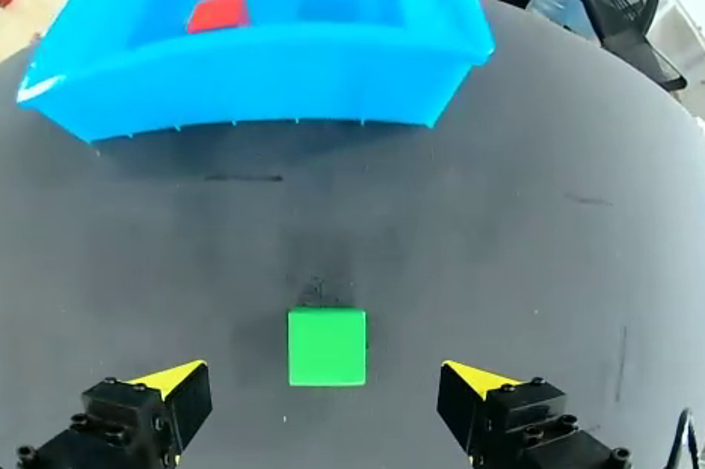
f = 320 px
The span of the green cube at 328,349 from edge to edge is 3.0 cm.
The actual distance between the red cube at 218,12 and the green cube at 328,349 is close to 18.2 cm.
